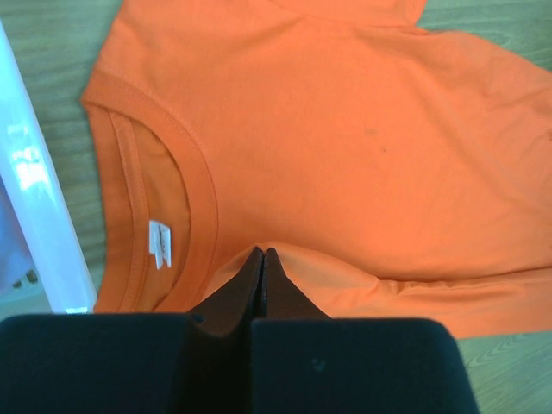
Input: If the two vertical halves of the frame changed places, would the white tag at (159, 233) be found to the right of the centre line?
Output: yes
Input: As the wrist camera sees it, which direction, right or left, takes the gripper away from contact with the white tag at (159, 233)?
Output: right
